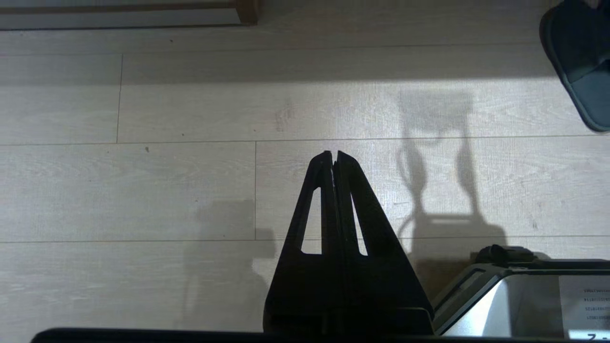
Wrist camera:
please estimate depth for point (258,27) 65.0 centimetres
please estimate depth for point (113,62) 64.7 centimetres
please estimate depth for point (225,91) 63.7 centimetres
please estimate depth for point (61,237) 61.1 centimetres
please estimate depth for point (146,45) 64.9 centimetres
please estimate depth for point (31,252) 60.9 centimetres
